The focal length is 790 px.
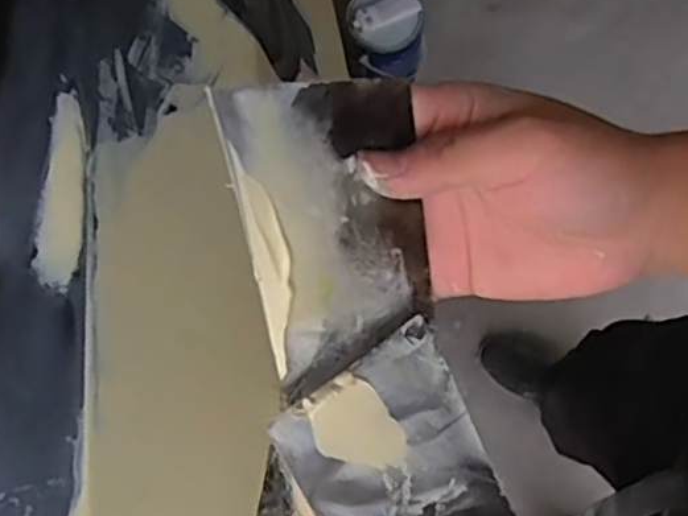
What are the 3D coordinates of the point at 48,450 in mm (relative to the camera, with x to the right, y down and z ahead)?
(-144, 94, 384)

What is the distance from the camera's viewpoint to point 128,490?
0.399 meters

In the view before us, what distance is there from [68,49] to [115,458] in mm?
230

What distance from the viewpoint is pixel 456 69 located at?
5.320ft

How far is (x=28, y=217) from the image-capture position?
0.410 metres

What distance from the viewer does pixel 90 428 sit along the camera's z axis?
39.2 cm

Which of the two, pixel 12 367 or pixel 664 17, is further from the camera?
pixel 664 17

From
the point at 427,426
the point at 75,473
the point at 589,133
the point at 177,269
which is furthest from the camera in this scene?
the point at 177,269

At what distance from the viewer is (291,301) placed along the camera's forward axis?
0.282m

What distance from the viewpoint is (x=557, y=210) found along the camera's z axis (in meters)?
0.280

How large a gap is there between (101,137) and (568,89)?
137.3 cm

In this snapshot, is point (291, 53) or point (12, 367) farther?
point (291, 53)

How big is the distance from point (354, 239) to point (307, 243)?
0.022 m

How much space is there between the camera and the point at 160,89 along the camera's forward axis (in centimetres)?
49.9

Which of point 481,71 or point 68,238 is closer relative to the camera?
point 68,238

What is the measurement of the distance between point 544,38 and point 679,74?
279 mm

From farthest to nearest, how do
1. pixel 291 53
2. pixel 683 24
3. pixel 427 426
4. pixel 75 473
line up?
pixel 683 24
pixel 291 53
pixel 75 473
pixel 427 426

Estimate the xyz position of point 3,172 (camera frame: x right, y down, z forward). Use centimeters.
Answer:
(-17.7, -4.5, 41.0)

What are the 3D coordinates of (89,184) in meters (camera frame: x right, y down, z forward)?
(-0.138, -0.040, 0.428)

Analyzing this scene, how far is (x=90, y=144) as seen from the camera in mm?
435

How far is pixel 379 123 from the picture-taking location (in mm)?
279

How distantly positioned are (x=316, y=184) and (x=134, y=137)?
0.226 m

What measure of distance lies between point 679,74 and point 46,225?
4.861 ft
